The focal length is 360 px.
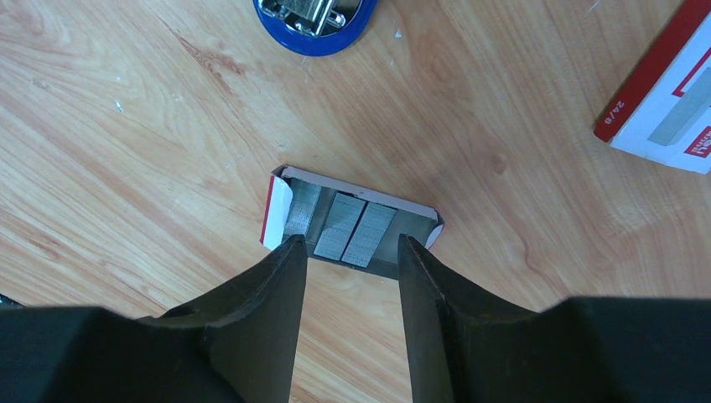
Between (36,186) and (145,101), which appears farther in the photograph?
(36,186)

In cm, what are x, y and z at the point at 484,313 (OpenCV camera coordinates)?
(2.5, 2.2, 6.9)

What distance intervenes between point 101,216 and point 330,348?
14.4 centimetres

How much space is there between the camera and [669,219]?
6.03 inches

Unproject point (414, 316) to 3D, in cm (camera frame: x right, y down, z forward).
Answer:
(1.8, 3.4, 10.6)

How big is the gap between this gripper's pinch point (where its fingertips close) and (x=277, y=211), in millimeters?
28

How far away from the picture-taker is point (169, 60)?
0.12 m

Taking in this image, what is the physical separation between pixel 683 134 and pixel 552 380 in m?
0.12

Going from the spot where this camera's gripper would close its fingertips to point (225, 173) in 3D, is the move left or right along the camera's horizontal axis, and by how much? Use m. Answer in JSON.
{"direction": "left", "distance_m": 0.047}

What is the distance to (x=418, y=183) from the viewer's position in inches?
5.87

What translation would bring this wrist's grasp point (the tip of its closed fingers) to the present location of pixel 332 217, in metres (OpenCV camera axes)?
(-0.002, -0.011, 0.003)

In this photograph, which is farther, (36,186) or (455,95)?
(36,186)

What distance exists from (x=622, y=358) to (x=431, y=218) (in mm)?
122

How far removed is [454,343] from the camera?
6.4 centimetres

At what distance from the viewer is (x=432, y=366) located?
0.08m

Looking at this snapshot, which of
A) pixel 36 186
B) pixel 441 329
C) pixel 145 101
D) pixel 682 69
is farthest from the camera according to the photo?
pixel 36 186

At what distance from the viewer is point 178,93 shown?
0.13 m

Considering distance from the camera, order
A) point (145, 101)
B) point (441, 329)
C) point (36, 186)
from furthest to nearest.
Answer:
1. point (36, 186)
2. point (145, 101)
3. point (441, 329)

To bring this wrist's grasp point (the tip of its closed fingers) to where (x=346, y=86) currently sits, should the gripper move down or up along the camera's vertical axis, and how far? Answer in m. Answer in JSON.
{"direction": "up", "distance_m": 0.058}

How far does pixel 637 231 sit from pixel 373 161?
0.12m

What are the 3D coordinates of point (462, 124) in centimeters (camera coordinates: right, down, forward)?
(4.1, -2.8, 13.3)

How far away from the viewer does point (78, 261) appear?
187 mm

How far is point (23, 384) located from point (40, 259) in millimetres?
210

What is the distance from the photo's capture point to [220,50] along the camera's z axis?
122mm

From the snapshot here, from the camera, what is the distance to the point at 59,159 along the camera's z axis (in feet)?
0.49

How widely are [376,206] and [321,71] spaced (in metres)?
0.06

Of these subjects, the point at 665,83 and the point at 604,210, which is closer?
the point at 665,83
